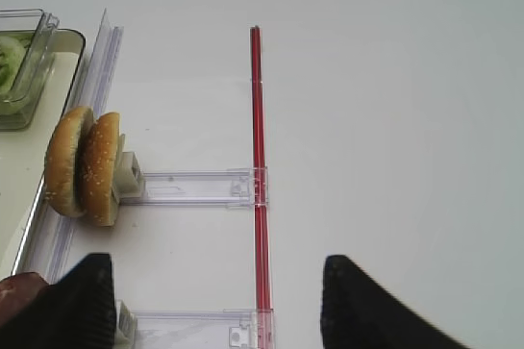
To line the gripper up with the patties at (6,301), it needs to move 13 centimeters to the left.
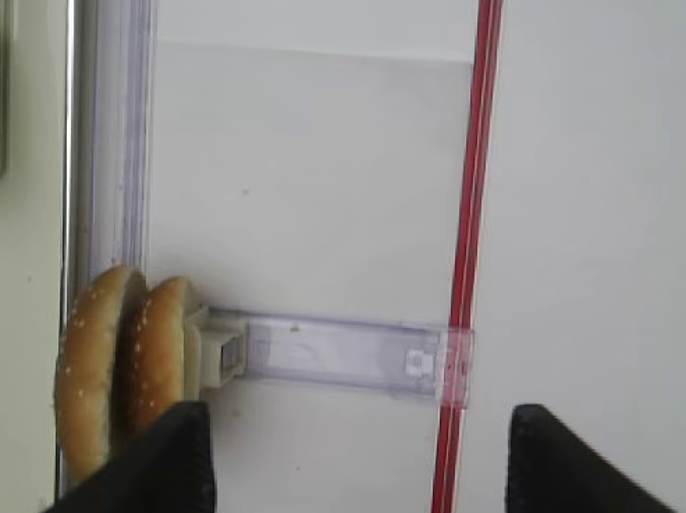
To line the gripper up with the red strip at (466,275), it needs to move 5 centimeters to the right.
